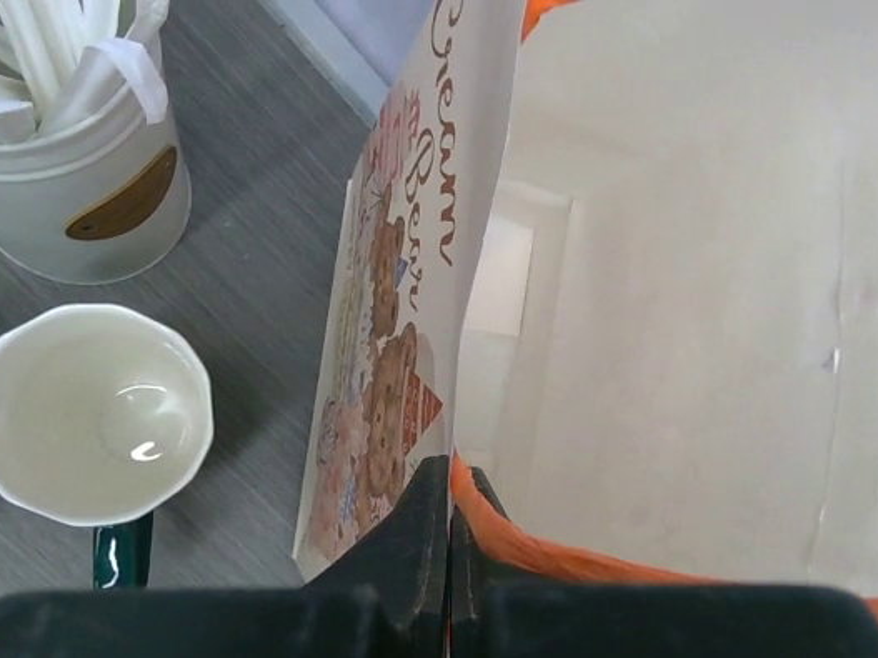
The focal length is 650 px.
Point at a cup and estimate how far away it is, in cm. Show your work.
Pixel: (90, 398)
Endpoints: (42, 514), (137, 314)
Apparent size = sqrt((137 - 42)^2 + (514 - 314)^2) = 221 px
Physical size ≈ 8.0 cm
Depth = focal length * physical size / apparent size = 650 * 8.0 / 221 = 23.5 cm
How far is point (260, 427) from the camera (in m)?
0.365
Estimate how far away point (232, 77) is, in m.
0.376
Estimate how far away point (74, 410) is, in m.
0.242
